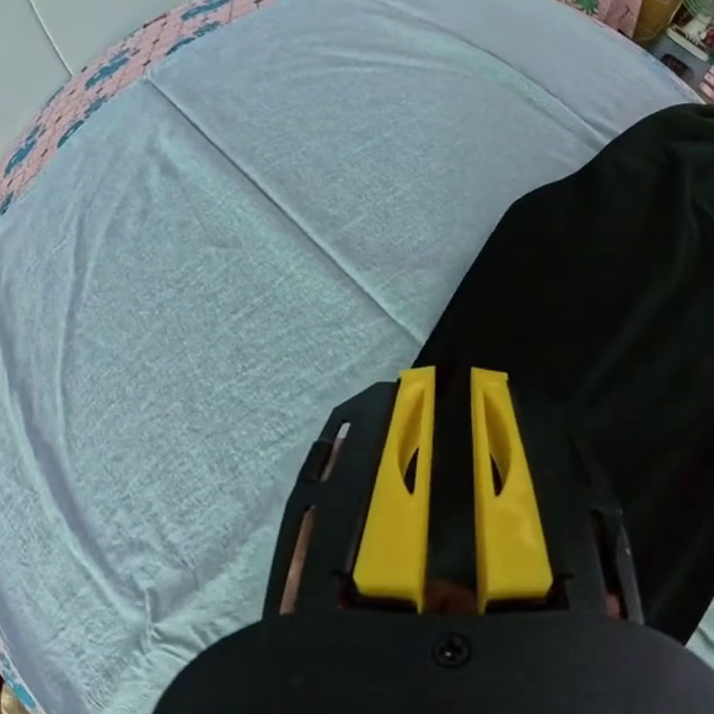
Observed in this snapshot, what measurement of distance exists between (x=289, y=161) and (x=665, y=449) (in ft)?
1.280

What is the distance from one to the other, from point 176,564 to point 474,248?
33.3 cm

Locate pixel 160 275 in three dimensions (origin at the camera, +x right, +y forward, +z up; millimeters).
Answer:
(-172, 277, 69)

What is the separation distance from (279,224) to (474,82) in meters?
0.264

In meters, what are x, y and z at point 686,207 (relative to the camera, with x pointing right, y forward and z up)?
(0.294, 0.206, 0.154)

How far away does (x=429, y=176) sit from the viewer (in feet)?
0.892

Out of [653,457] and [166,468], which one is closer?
[653,457]

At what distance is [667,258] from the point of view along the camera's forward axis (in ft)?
0.656

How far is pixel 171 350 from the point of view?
260 millimetres

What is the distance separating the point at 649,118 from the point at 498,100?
0.564 ft

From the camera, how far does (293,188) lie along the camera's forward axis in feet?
0.924

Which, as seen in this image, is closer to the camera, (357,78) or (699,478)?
(699,478)

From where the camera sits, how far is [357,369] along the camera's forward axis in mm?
239

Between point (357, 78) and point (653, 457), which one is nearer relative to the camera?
point (653, 457)

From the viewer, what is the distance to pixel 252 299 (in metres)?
0.261

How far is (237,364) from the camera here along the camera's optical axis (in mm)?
250

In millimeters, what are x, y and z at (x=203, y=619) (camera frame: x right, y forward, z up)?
(-131, 209, -190)

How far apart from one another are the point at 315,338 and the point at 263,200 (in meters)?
0.134

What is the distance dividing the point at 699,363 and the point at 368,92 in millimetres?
403

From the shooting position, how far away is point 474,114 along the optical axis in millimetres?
285

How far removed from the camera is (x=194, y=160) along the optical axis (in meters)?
0.306
